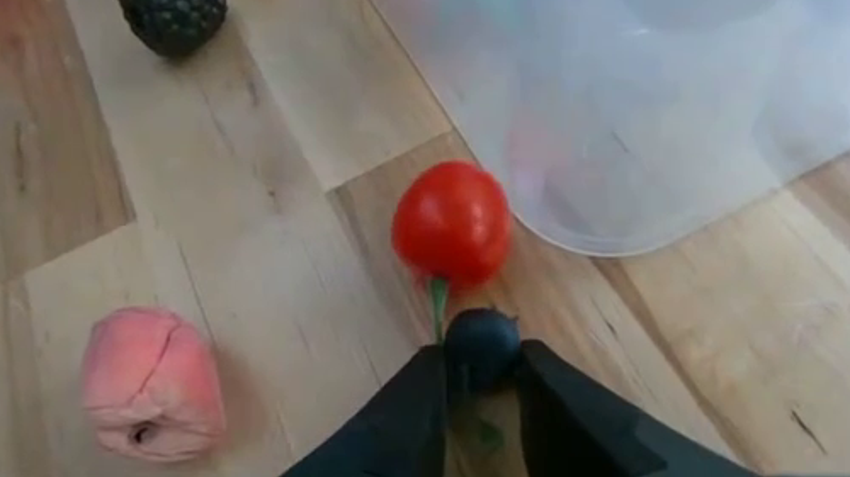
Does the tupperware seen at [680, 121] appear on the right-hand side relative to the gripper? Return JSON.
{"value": true}
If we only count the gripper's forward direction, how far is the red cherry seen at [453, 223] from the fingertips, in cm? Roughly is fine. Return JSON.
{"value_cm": 1}
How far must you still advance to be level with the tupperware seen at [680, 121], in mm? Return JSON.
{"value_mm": 39}
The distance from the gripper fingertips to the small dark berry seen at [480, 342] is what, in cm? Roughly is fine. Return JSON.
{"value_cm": 1}
